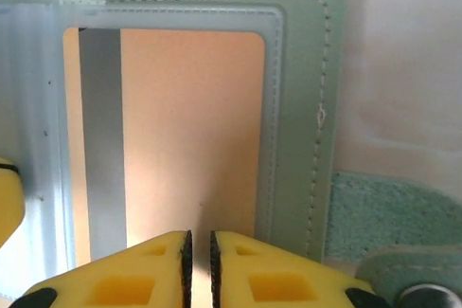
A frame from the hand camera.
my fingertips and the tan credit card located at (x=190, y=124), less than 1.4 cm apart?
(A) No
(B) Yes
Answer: A
